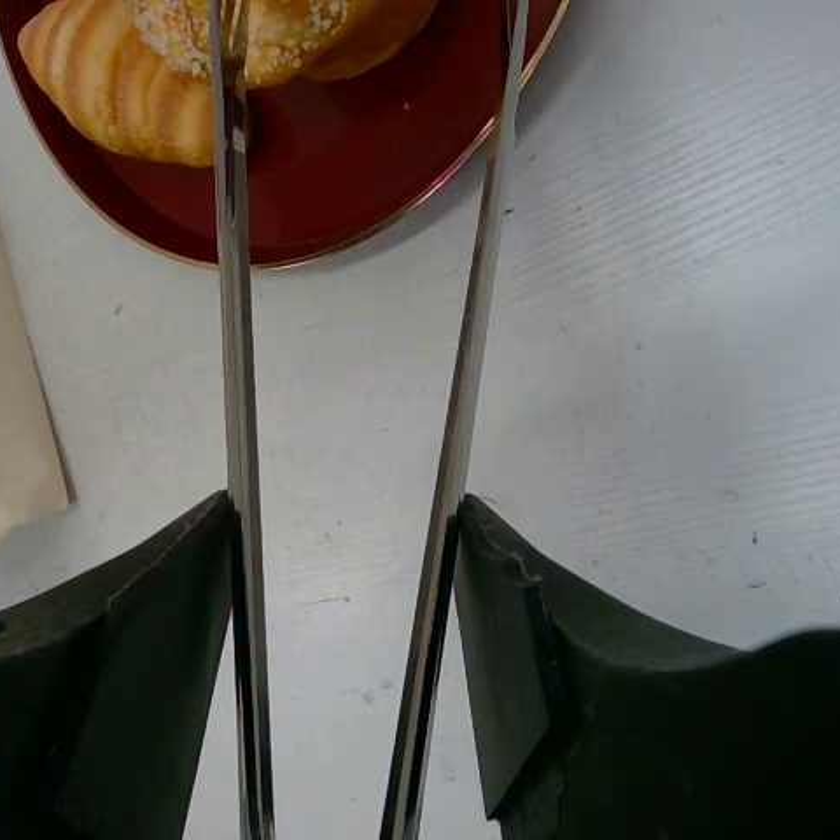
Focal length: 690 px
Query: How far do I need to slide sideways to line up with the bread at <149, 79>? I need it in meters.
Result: Left 0.091 m
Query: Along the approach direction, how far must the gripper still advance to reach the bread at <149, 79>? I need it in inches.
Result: 8.5 in
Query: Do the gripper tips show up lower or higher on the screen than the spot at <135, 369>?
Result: Lower
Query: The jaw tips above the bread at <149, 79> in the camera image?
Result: No
